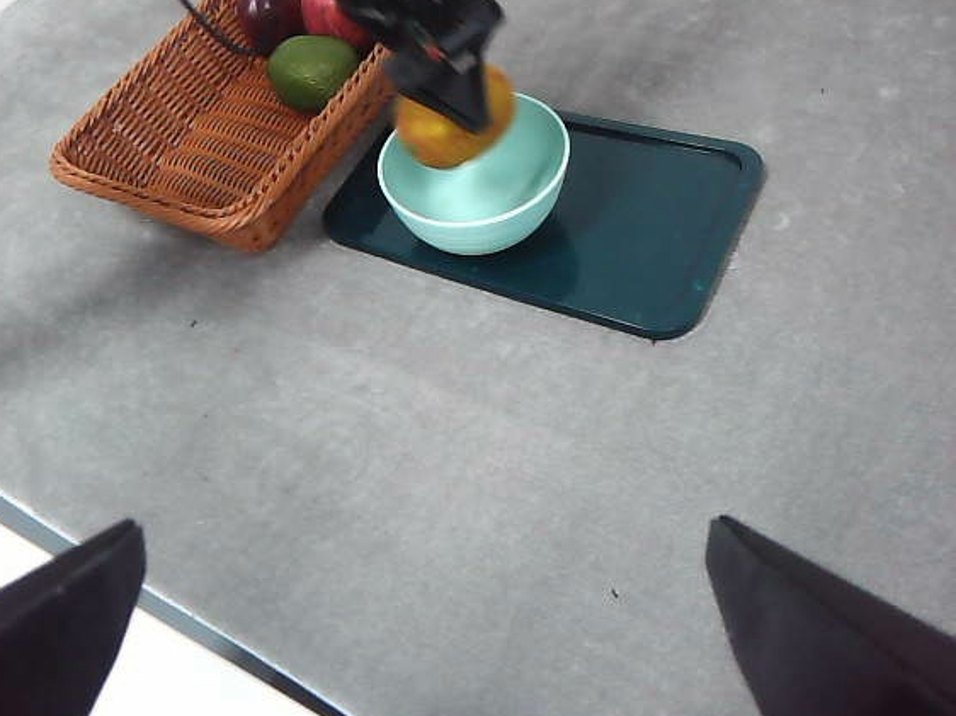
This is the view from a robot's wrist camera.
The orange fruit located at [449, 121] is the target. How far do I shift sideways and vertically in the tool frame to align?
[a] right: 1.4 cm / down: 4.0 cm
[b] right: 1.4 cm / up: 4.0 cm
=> [b]
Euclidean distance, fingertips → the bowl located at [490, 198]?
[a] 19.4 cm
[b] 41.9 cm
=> [b]
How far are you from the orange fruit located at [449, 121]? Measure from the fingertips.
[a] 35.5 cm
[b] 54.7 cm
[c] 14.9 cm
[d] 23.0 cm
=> [a]
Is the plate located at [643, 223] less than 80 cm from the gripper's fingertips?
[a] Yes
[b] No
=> [a]
